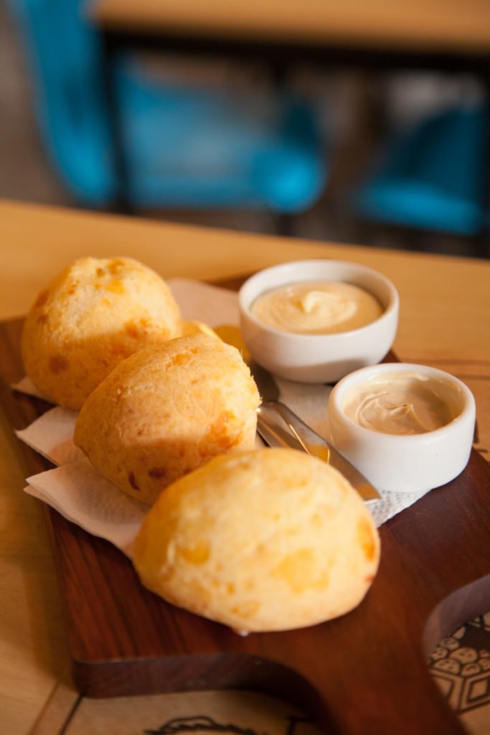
What's the distance between the small white dipping bowl at (318, 346) and the bowl rim at (316, 263)? Use centimeters. A rough figure will do.
Answer:
8 centimetres
What's the distance between the white paper napkin at (112, 502) and the baked bread bun at (261, 541)? Use centimeters. A rough figure will do.
Answer:
8 centimetres
What's the distance between pixel (276, 295) and pixel (184, 258)? Use centimeters. A rough figure will do.
Answer:
12 centimetres
What's the distance between pixel (418, 474) and the swirled dipping sauce at (316, 308)? Use centimeters. A rough figure will do.
Answer:
11 centimetres
What's the camera's distance to the baked bread bun at (261, 541)? Use centimeters. A rough figure will do.
Answer:
42 centimetres
the depth at the bowl rim at (316, 263)? Use centimeters. A rough figure will do.
Answer:
61 centimetres
Tell me which of pixel (82, 551) and the swirled dipping sauce at (316, 308) sits nearer to the lens.
Answer:
Pixel (82, 551)
quick q: pixel (184, 258) farther from cam than the white paper napkin at (112, 502)?
Answer:
Yes
